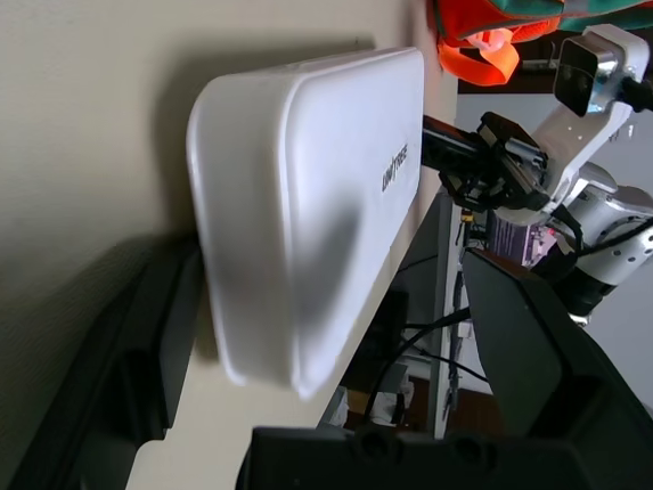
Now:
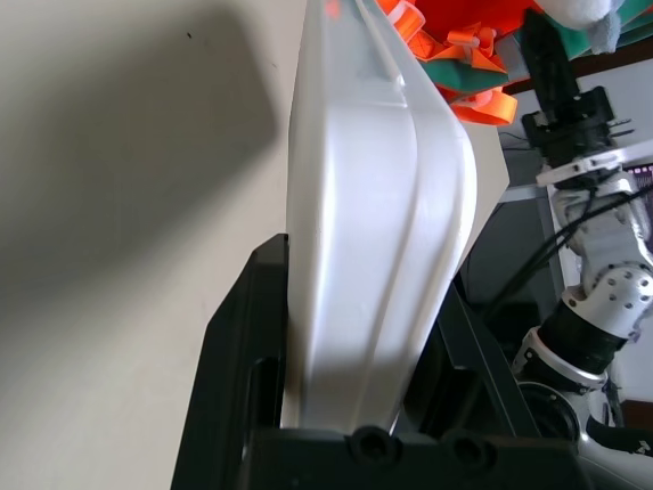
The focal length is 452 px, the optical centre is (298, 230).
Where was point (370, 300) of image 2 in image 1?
moved
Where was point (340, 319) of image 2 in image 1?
moved
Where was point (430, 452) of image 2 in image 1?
on the gripper
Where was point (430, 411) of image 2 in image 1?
on the gripper
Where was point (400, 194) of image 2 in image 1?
moved
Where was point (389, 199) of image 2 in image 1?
moved
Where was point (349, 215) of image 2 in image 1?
moved
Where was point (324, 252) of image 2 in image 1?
moved
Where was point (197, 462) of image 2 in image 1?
on the gripper
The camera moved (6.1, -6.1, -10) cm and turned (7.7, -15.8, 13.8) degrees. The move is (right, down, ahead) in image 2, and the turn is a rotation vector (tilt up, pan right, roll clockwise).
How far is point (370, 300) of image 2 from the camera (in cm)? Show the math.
In image 1: it moved, so can't triangulate
Depth ≈ 7.6 cm
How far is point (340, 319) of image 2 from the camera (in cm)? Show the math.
In image 1: it moved, so can't triangulate
Depth ≈ 7.7 cm
